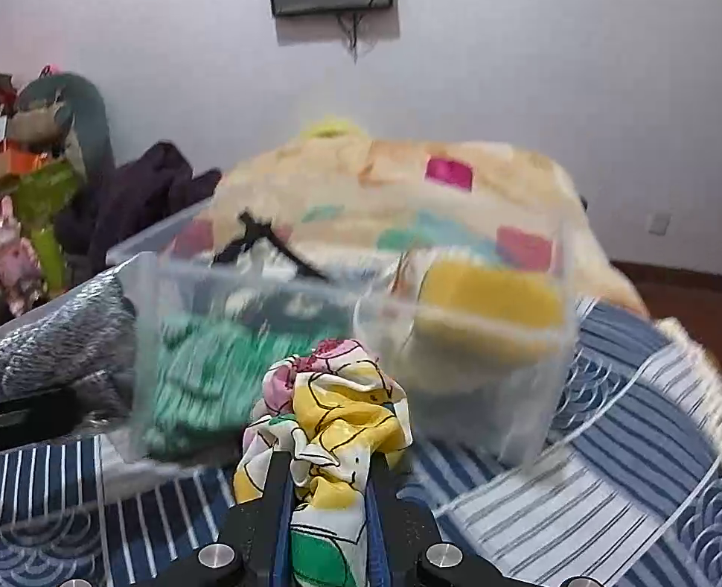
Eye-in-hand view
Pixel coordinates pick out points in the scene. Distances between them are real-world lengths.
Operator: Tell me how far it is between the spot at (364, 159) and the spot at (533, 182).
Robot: Just about 0.309m.
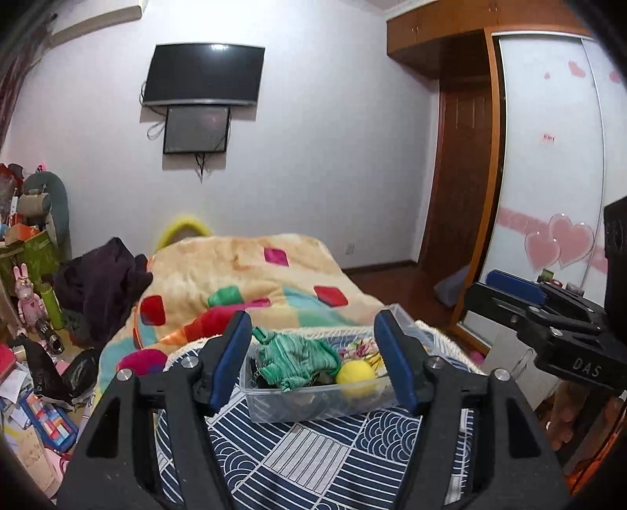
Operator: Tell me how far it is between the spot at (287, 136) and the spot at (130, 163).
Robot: Just about 1.040m.
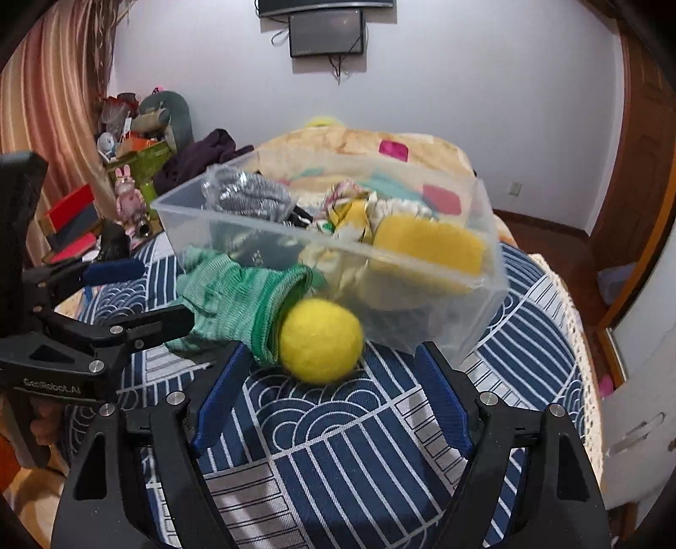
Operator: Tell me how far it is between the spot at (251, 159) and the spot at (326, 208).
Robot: Just about 0.153m.
